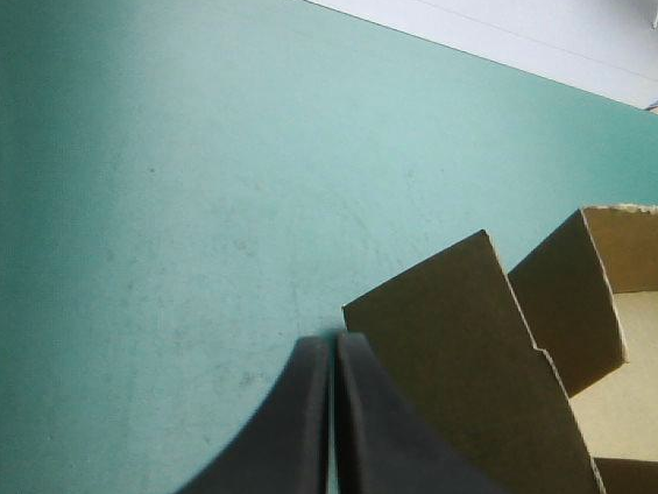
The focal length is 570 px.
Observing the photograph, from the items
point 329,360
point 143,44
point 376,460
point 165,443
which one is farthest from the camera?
point 143,44

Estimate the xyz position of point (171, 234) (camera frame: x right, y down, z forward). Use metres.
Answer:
(-0.091, -0.007, 0.334)

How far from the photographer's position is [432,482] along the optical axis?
69 mm

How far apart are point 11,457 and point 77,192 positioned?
0.468ft

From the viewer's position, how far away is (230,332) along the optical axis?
31.5 centimetres

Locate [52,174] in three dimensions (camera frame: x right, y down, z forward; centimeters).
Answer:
(-15.5, -4.1, 32.4)

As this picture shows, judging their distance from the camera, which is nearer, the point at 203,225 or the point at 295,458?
the point at 295,458

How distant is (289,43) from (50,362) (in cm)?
32.4

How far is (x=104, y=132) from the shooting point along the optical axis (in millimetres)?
354

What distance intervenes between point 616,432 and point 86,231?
0.35m

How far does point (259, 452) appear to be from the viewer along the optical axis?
3.01 inches

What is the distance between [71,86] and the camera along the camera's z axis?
364 millimetres

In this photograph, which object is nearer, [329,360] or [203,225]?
[329,360]

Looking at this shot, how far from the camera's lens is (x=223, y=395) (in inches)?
11.59

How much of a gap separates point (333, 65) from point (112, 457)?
35.3 cm

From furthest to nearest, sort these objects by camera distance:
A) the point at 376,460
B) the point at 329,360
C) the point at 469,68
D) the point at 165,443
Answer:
1. the point at 469,68
2. the point at 165,443
3. the point at 329,360
4. the point at 376,460

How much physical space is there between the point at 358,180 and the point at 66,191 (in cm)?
19.7

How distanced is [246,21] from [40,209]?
0.823ft

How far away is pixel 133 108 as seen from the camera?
375 mm

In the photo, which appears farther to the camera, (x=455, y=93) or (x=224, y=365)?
(x=455, y=93)

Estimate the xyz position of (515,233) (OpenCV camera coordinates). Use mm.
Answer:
(149, -11, 463)

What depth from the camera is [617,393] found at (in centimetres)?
40.7

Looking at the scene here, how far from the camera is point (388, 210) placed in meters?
0.42
